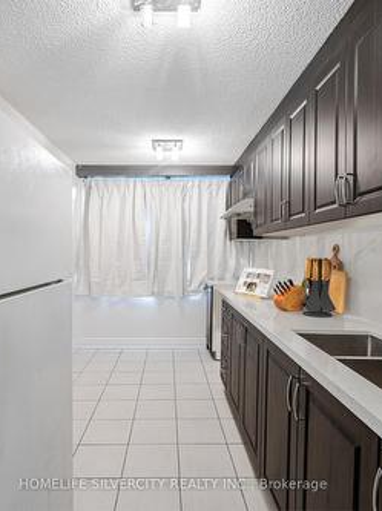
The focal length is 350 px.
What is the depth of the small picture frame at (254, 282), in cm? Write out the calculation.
Edges: (236, 283), (272, 282)
Physical size ≈ 34.1 cm
Size in pixels = √((272 - 236)² + (283 - 282)²) = 36 px
Depth = focal length × physical size / size in pixels = 350 × 34.1 / 36 = 331.5 cm
